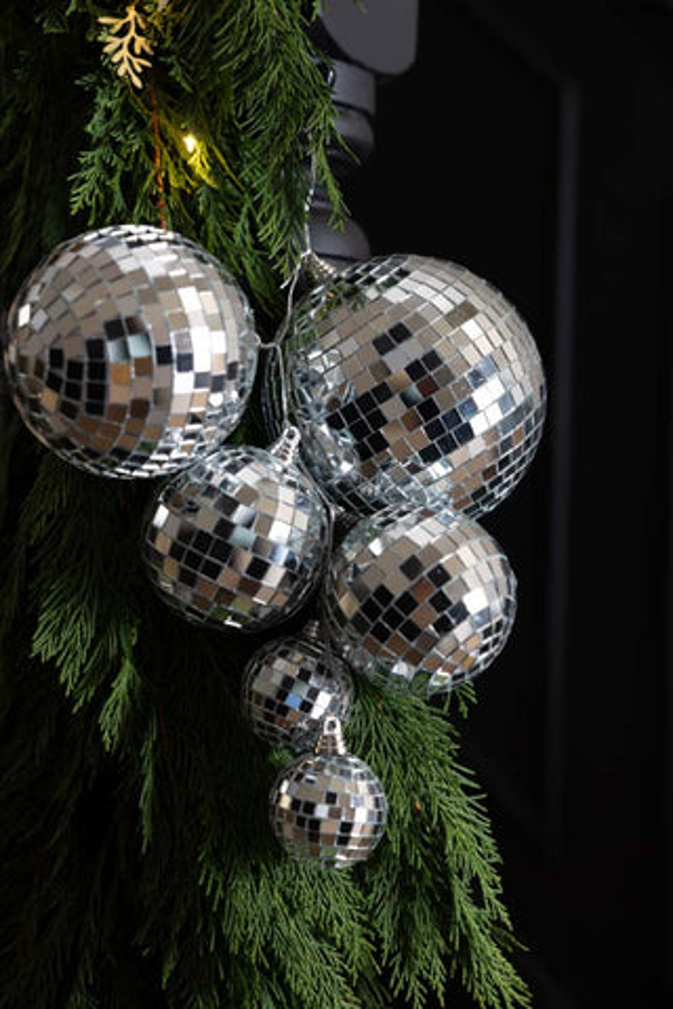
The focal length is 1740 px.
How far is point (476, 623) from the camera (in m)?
0.728
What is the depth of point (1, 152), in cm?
84.8
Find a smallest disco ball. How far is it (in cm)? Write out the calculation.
Location: (329, 806)
Edges: (327, 719), (331, 867)
Size in the image = sqrt((331 - 327)**2 + (867 - 719)**2) = 148 px
Real size ~ 6.3 cm
Distance = focal length * real size / size in the image = 1740 * 6.3 / 148 = 74.1 cm
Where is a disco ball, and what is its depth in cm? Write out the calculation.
Location: (413, 387)
Edges: (301, 299), (522, 474)
Size in the image = sqrt((522 - 301)**2 + (474 - 299)**2) = 282 px
Real size ~ 12.1 cm
Distance = focal length * real size / size in the image = 1740 * 12.1 / 282 = 74.7 cm
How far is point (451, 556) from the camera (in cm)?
72.5
